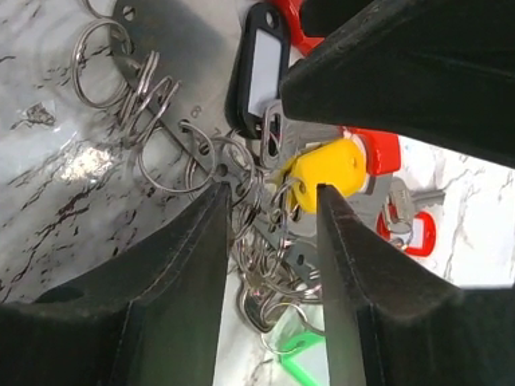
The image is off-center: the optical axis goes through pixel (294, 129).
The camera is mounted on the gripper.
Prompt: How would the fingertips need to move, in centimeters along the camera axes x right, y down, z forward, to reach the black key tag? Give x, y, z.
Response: (-0.4, -4.8, 3.4)

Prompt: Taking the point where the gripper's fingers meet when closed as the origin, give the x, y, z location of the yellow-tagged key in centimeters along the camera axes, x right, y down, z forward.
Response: (2.3, -0.5, 5.6)

